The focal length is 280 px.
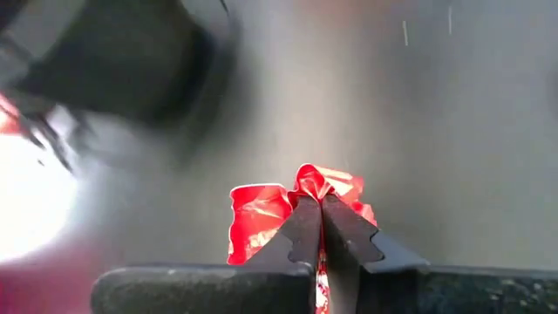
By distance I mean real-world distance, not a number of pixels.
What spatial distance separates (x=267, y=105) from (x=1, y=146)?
1.062ft

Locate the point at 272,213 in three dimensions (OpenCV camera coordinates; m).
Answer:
(-0.003, 0.019, 0.100)

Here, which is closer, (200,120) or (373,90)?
(373,90)

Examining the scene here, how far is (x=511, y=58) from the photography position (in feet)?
0.639

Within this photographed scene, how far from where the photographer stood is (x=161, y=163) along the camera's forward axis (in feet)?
0.848

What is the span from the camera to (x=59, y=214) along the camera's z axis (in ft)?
0.930

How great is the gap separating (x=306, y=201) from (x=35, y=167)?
34.4 centimetres

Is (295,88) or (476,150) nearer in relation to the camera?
(476,150)

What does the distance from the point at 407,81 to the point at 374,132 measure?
45 mm

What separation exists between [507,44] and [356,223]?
208mm

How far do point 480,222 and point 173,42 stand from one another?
0.929 ft

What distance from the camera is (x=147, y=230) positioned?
0.828ft

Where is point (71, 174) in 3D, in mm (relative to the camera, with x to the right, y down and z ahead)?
(-217, 15, 288)

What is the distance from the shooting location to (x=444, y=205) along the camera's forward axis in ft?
0.632

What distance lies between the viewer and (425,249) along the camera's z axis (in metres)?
0.192

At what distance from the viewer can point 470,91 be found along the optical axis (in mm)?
199

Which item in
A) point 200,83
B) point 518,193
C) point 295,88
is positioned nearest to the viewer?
point 518,193

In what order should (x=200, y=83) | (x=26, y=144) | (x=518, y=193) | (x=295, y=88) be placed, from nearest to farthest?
(x=518, y=193)
(x=295, y=88)
(x=200, y=83)
(x=26, y=144)

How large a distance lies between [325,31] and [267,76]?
6.1 cm

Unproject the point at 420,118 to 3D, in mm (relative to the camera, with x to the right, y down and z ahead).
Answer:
(101, -30, 205)

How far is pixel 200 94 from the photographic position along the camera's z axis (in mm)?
258

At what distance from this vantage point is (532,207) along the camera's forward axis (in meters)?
0.179
